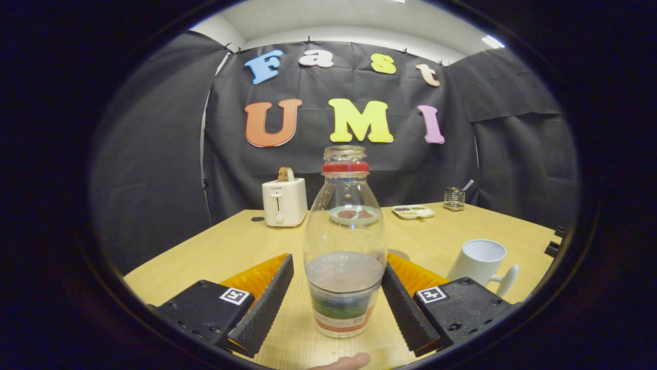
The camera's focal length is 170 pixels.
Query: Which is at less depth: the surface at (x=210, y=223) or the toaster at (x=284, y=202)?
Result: The toaster at (x=284, y=202) is closest.
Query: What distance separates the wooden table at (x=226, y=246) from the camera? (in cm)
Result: 34.4 centimetres, roughly.
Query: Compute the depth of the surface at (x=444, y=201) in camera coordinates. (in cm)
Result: 66.0 centimetres, roughly.
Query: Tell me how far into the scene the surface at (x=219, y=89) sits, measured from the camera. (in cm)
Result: The camera is 66.3 centimetres from the surface at (x=219, y=89).
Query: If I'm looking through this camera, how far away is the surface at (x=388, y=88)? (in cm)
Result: Roughly 83.3 centimetres from the viewpoint.
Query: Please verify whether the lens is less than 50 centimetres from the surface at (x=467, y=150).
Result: no
